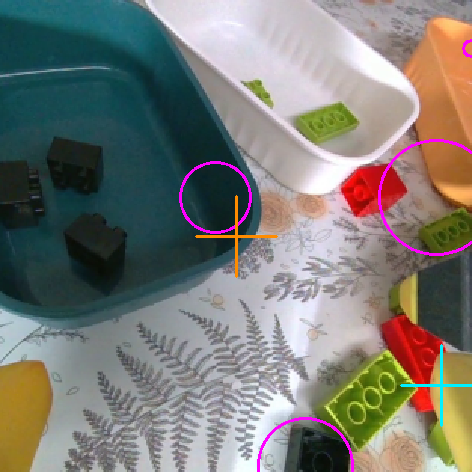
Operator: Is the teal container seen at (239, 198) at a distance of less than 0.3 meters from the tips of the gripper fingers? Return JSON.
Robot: {"answer": true}
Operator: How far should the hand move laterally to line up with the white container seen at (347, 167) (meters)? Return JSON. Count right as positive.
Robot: {"right_m": 0.084}
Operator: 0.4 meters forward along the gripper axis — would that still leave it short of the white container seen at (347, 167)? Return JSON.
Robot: {"answer": false}
